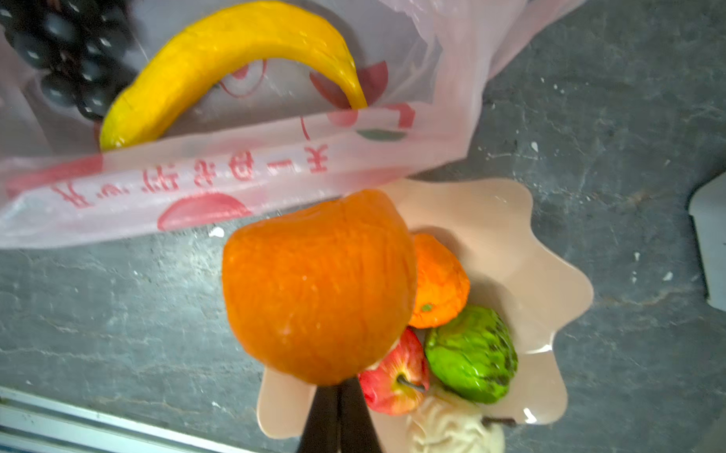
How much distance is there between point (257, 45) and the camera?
0.176 meters

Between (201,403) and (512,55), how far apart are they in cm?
40.9

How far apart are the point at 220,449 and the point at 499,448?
0.265 m

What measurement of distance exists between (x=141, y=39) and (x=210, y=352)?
0.249 metres

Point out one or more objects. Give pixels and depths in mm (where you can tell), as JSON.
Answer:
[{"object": "blurred grapes", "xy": [62, 43], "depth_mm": 150}, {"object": "grey box", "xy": [716, 246]}, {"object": "orange tangerine", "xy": [319, 287]}, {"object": "apple", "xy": [397, 376], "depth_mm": 202}, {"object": "dish", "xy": [511, 238], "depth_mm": 214}]

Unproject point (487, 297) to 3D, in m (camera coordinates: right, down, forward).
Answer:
(0.111, 0.061, 0.249)

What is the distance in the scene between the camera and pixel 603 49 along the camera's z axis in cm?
24.1

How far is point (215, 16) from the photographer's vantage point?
0.163 m

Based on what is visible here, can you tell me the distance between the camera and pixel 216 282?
0.742ft

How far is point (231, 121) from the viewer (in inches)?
8.06

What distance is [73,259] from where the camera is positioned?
202 mm

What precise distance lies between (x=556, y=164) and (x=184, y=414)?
1.377 ft

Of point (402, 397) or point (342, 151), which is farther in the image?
point (402, 397)

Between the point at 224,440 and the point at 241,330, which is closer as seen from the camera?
the point at 241,330

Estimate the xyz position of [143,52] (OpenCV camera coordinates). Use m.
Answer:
(-0.164, -0.123, 0.186)

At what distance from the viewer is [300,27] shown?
18.0cm

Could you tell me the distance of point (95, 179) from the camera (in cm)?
12.2

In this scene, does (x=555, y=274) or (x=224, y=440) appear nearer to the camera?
(x=555, y=274)
